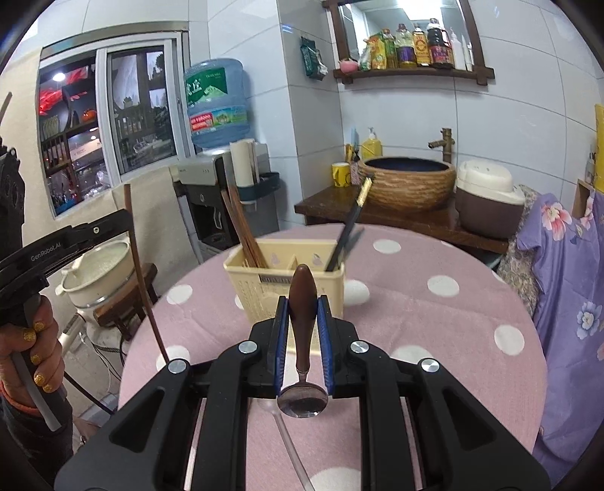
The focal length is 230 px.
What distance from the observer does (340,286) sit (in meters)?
0.245

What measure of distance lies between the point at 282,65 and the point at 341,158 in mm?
576

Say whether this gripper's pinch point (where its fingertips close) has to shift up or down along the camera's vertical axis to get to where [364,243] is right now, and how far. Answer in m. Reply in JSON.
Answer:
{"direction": "up", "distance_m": 0.037}

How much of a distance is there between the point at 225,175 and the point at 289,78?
458 mm

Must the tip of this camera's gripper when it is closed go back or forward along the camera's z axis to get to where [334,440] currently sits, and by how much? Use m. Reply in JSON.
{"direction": "forward", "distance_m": 0.066}

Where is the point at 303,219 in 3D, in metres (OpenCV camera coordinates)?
(0.004, -0.107, 1.019)

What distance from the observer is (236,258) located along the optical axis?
0.964 ft

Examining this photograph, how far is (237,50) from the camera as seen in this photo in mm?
763

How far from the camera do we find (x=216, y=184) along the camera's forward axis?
31.41 inches

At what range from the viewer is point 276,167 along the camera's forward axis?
3.185ft

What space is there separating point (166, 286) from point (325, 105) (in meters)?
1.171

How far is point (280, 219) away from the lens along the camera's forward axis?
43.56 inches

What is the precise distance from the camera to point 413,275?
444 millimetres

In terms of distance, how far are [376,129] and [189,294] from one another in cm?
105.7

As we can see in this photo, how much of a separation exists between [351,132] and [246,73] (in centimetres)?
59.4

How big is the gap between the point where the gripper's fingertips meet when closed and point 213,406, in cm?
8.6

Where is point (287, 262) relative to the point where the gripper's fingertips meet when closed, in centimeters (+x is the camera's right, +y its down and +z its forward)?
(-2.3, -1.1, 19.3)

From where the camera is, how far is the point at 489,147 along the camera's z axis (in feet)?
2.314

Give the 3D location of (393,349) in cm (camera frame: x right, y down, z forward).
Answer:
(13.5, 15.6, 30.1)

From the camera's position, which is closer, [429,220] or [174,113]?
[429,220]

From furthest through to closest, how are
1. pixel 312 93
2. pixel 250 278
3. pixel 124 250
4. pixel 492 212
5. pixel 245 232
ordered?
pixel 312 93
pixel 124 250
pixel 492 212
pixel 245 232
pixel 250 278

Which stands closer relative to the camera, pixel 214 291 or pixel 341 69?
pixel 214 291

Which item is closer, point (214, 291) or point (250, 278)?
point (250, 278)

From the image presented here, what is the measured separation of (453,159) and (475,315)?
0.830 metres

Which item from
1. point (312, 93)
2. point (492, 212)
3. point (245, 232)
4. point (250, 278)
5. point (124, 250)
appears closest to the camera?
point (250, 278)

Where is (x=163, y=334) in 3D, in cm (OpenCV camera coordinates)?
(-27.0, 17.5, 36.8)

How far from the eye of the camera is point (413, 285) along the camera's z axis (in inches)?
16.45
